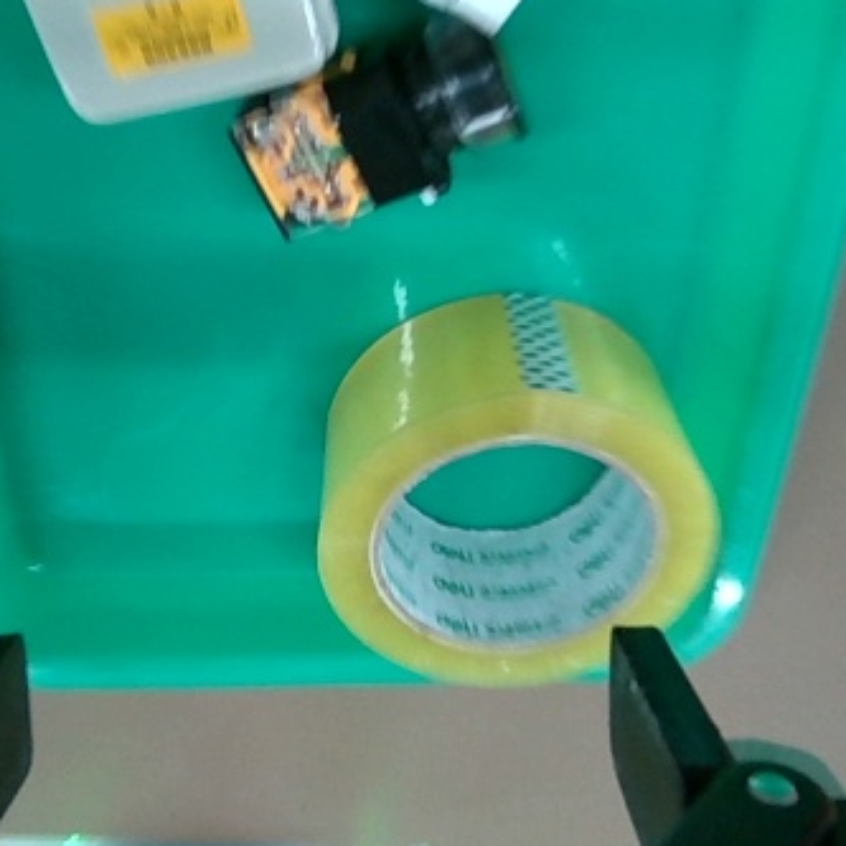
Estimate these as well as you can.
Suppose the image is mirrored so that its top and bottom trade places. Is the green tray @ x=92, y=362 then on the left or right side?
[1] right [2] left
2
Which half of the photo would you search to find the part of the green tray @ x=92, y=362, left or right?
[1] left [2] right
1
